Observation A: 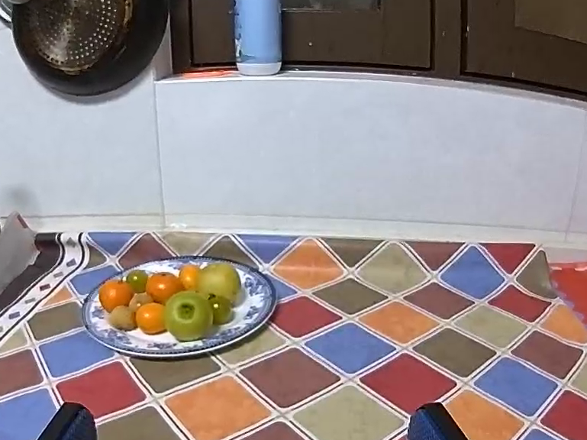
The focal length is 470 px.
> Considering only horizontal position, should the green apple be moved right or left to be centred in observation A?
Right.
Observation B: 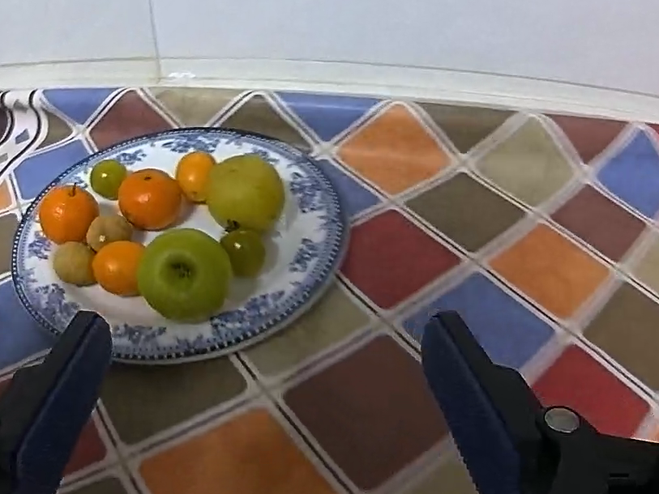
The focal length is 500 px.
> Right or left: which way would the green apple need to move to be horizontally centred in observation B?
Right.
